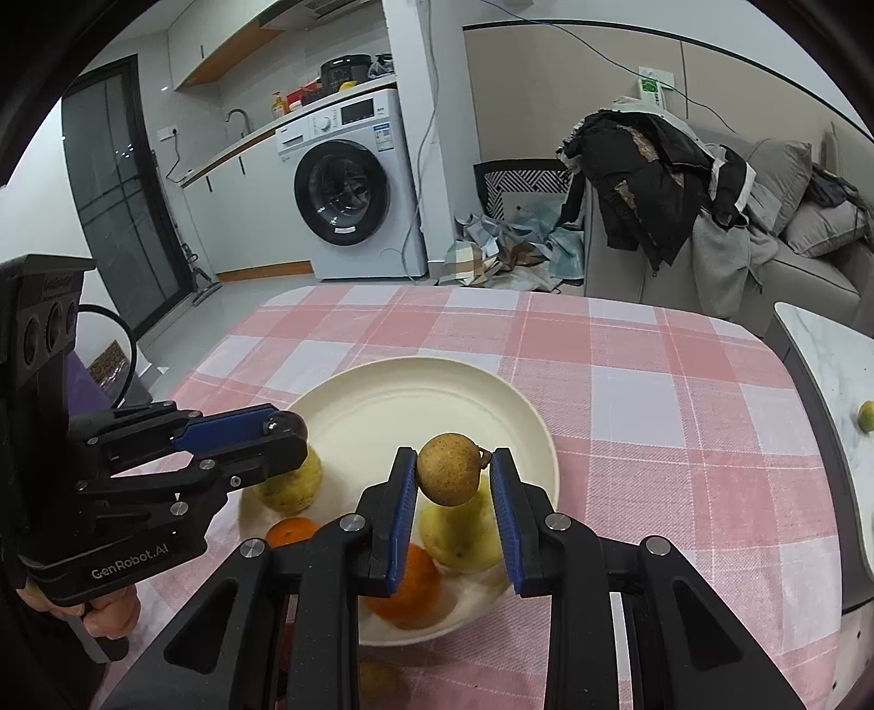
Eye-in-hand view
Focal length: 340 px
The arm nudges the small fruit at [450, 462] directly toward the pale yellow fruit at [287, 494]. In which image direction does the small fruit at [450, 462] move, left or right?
Left.
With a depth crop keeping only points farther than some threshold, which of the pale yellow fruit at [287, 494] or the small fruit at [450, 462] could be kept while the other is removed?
The pale yellow fruit.
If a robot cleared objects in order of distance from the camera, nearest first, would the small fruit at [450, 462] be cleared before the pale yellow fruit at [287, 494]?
Yes.
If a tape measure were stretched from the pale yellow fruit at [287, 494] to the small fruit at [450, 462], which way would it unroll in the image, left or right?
Right.
